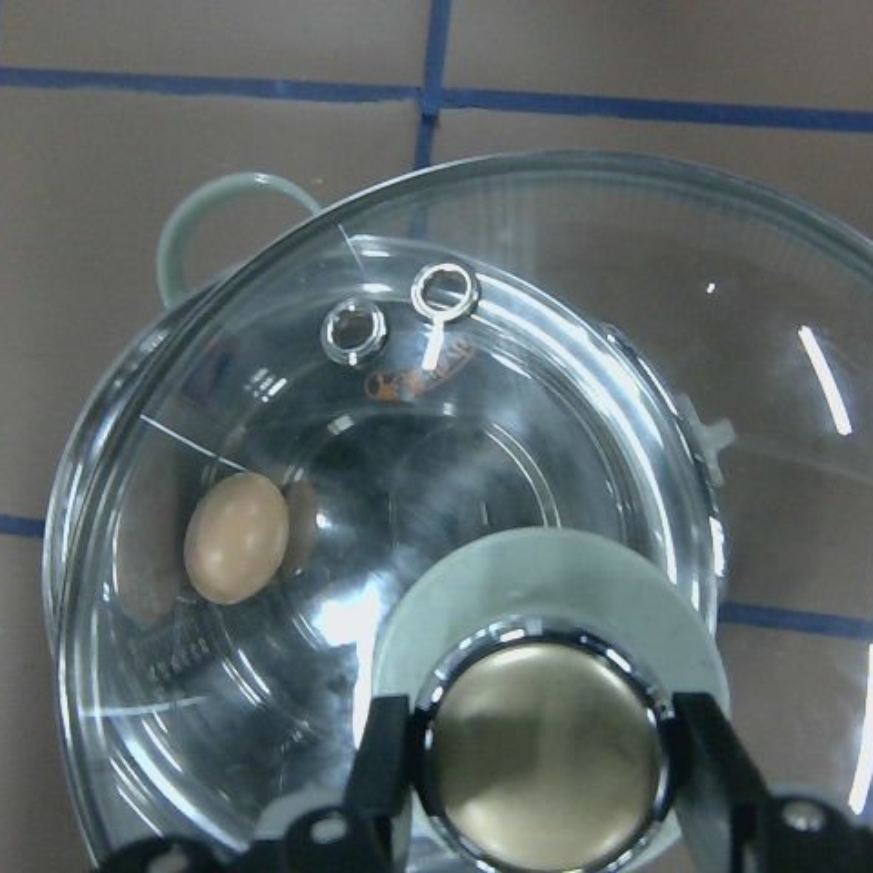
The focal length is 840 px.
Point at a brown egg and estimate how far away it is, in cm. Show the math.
Location: (240, 526)
Edges: (186, 538), (286, 538)
Size in the image = 286 - 186 = 100 px
True size: about 3.0 cm
Depth = focal length * true size / size in the image = 840 * 3.0 / 100 = 25.2 cm
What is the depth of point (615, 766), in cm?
14.0
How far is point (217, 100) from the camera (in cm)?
43.2
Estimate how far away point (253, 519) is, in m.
0.241
